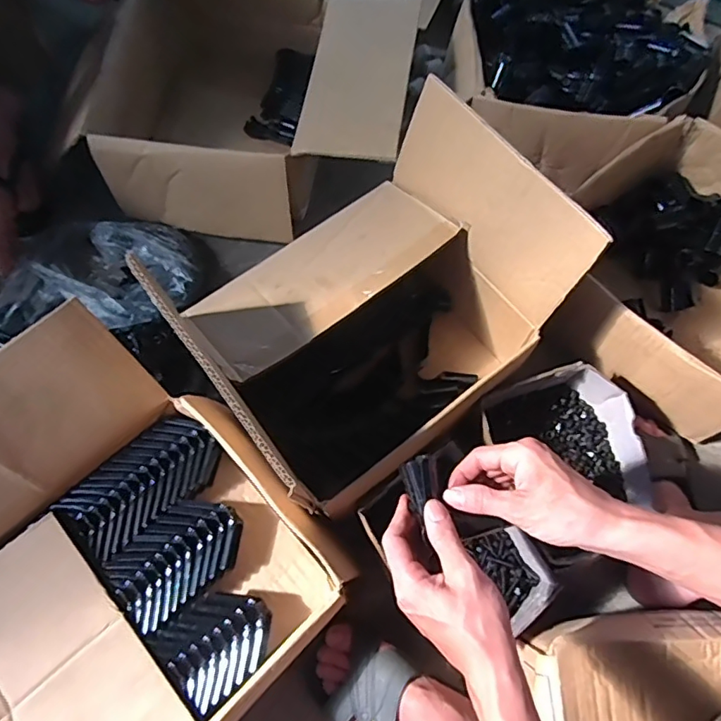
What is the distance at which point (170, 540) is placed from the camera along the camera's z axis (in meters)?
0.55

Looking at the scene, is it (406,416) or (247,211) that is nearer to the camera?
(406,416)

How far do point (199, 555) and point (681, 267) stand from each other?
70.7cm

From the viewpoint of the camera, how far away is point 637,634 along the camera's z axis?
0.48 meters

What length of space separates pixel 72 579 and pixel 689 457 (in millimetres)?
713

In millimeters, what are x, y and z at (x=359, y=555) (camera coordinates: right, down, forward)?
(0, 217, 580)

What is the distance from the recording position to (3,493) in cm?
52.6

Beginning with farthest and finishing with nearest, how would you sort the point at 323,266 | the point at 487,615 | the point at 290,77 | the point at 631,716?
the point at 290,77
the point at 323,266
the point at 631,716
the point at 487,615

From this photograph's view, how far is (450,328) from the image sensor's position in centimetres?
72.3

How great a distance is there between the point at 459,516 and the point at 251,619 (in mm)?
235

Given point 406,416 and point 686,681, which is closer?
point 686,681

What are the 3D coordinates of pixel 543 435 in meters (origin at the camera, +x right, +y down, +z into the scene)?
(0.237, 0.098, 0.672)

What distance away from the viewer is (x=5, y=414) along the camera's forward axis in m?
0.52

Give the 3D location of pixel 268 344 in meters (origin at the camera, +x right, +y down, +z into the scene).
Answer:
(-0.096, -0.016, 0.562)

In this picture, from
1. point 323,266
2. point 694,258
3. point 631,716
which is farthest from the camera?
point 694,258

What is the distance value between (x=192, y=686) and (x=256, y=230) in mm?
567

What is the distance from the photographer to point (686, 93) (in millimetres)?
742

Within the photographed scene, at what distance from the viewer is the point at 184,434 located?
59.0 cm

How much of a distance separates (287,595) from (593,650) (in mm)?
303

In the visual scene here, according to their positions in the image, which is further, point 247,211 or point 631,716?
point 247,211

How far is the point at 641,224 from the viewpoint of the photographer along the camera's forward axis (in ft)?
2.37

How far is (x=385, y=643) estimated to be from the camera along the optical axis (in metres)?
0.55

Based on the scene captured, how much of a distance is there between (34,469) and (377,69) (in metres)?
0.64
